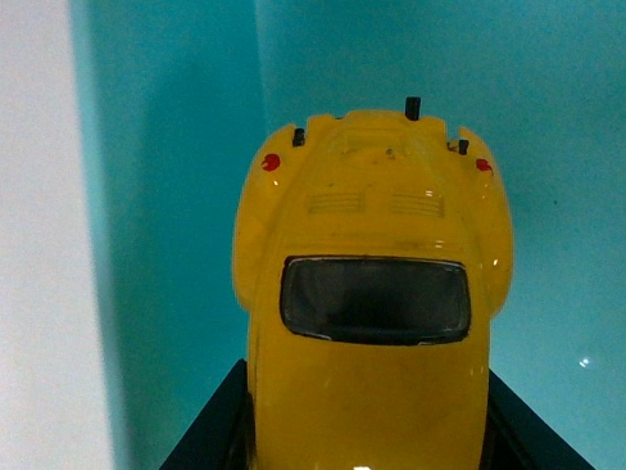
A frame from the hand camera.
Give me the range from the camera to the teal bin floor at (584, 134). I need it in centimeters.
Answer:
17.5 cm or so.
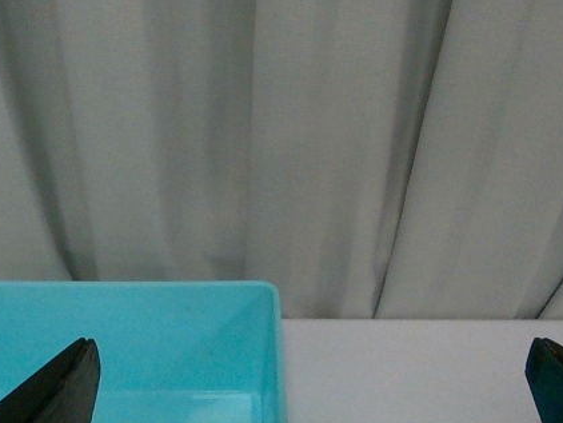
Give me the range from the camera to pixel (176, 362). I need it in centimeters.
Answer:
39.4 cm or so.
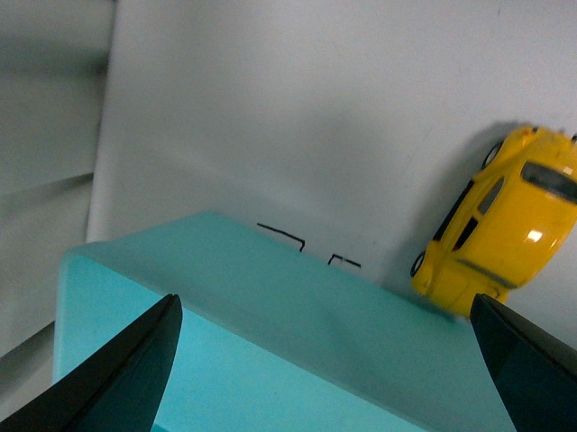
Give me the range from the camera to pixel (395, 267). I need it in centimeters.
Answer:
21.2 cm or so.
